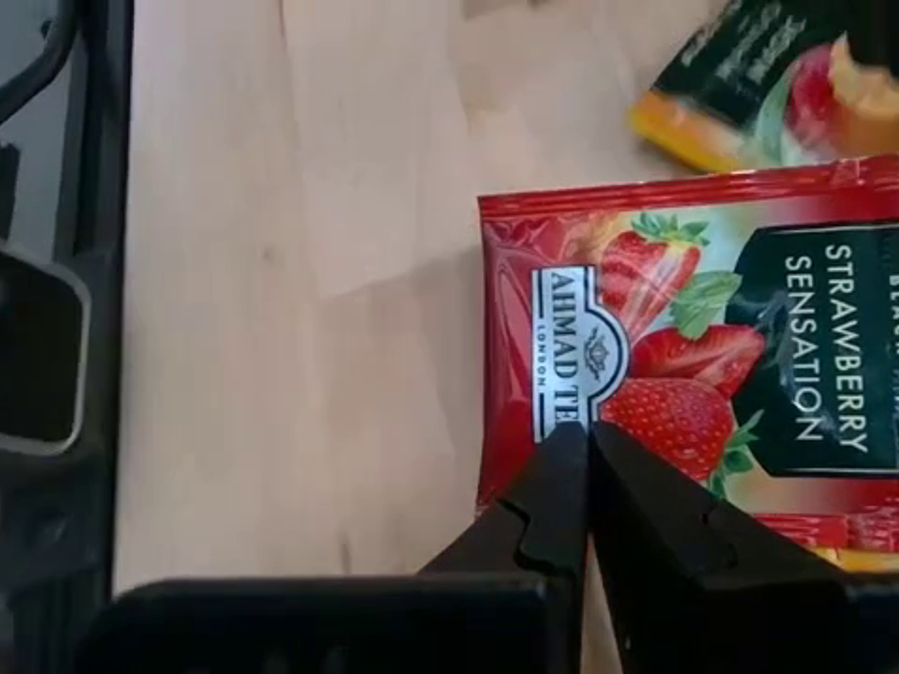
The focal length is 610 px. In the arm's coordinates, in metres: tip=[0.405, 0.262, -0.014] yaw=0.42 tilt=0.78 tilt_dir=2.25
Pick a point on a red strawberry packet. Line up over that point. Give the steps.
Red strawberry packet: at (716, 369)
Where the gripper would land: (599, 446)
Offset right in the picture ≈ 0.022 m
Offset up in the picture ≈ 0.009 m
Picture right, in the arm's axes = (cos(yaw), sin(yaw)) = (cos(0.42), sin(0.42)) = (0.913, 0.408)
Picture up, in the arm's axes = (-sin(yaw), cos(yaw)) = (-0.408, 0.913)
Move = offset right × picture right + offset up × picture up = 0.022 × (0.913, 0.408) + 0.009 × (-0.408, 0.913) = (0.016, 0.017) m
Goal = tip + move = (0.405, 0.262) + (0.016, 0.017) = (0.421, 0.279) m
Length of the move = √(0.016² + 0.017²) = 0.023 m
Already lined up (within 0.02 m)? 0.023 ≥ 0.02, so no
